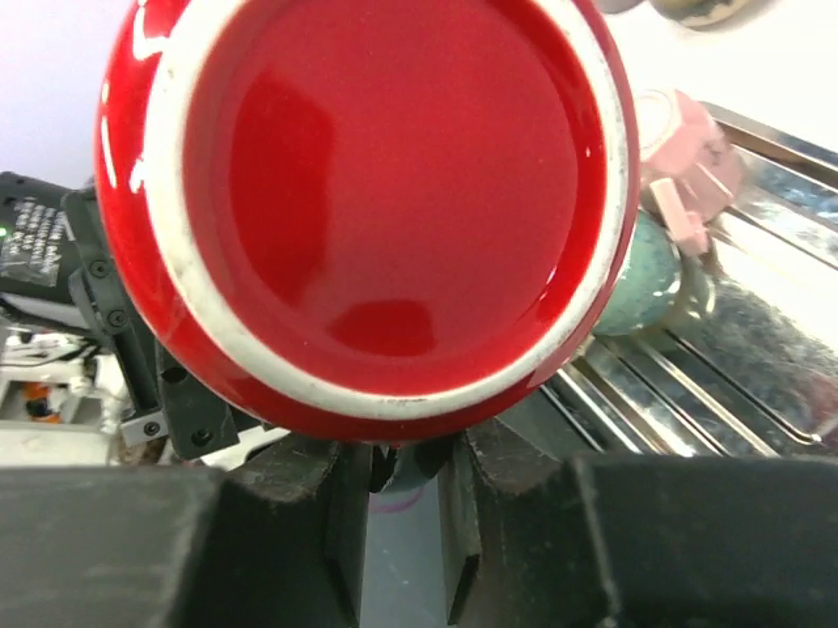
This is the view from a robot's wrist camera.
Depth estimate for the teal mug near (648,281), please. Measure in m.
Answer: Roughly 0.380 metres
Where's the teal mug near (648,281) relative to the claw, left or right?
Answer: Right
